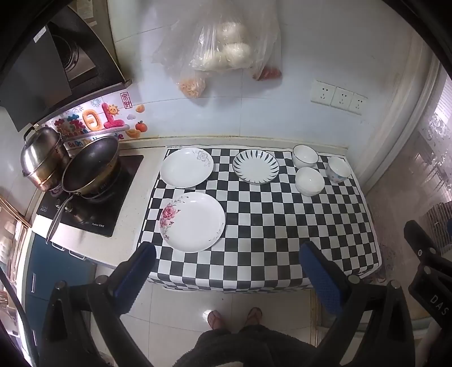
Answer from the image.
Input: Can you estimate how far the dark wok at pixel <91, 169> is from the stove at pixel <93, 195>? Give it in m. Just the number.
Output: 0.186
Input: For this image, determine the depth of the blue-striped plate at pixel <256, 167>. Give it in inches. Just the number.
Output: 27.6
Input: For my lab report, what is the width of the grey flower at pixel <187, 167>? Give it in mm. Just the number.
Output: 221
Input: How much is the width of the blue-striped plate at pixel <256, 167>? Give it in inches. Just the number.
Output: 7.6
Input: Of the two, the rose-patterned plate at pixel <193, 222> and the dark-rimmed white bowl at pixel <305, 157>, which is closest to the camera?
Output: rose-patterned plate
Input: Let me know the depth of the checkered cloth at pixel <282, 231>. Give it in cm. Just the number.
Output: 54.0
